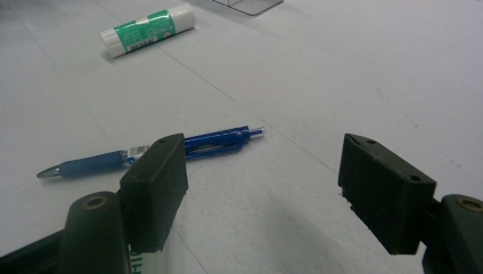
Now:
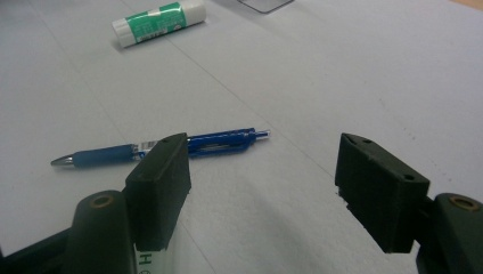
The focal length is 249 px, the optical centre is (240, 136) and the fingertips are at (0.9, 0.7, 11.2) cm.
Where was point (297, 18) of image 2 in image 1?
[288, 18]
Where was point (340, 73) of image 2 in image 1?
[334, 67]
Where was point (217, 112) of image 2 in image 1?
[209, 113]
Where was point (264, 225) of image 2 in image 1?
[264, 226]
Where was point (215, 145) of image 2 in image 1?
[208, 146]
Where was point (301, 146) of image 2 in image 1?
[298, 142]
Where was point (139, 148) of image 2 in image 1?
[129, 154]
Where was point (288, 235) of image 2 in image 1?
[290, 235]
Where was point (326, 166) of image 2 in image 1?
[325, 159]
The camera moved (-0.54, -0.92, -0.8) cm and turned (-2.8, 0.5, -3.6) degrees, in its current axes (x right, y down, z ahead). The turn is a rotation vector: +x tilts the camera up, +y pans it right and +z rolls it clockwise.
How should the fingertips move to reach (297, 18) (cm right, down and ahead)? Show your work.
Same point in image 1: (288, 18)
Lens distortion: small
With the camera's turn undone = (288, 18) rotated by (2.8, -0.5, 3.6) degrees = (295, 6)
Shift in y = 6 - 18 = -12 px
Pixels from centre = 6 - 136 = -130 px
Depth = (focal length * move down - pixels from centre * move ahead) / shift = (249 * (-0.92) - (-130) * (-0.8)) / (-12) = (-229.08 - 104) / (-12) = -333.08 / (-12) = 27.8 cm
Right of the camera = (x - centre x) * depth / focal length = (297 - 240) * 27.8 / 249 = 6.4 cm
Down from the camera = (y - centre y) * depth / focal length = (18 - 136) * 27.8 / 249 = -13.2 cm
Offset = (right, down, depth) - fingertips = (6.4, -13.2, 27.8) - (0.9, 0.7, 11.2) = (5.5, -13.9, 16.6) cm
Between the fingers? no
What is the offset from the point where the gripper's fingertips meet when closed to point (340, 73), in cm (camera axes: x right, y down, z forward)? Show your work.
Same point in image 1: (334, 67)
Lens distortion: small
With the camera's turn undone = (334, 67) rotated by (2.8, -0.5, 3.6) degrees = (337, 60)
Shift in y = 60 - 73 = -13 px
Pixels from centre = 60 - 136 = -76 px
Depth = (focal length * move down - pixels from centre * move ahead) / shift = (249 * (-0.92) - (-76) * (-0.8)) / (-13) = (-229.08 - 60.8) / (-13) = -289.88 / (-13) = 22.3 cm
Right of the camera = (x - centre x) * depth / focal length = (340 - 240) * 22.3 / 249 = 9.0 cm
Down from the camera = (y - centre y) * depth / focal length = (73 - 136) * 22.3 / 249 = -5.6 cm
Offset = (right, down, depth) - fingertips = (9.0, -5.6, 22.3) - (0.9, 0.7, 11.2) = (8.1, -6.3, 11.1) cm
Between the fingers? no
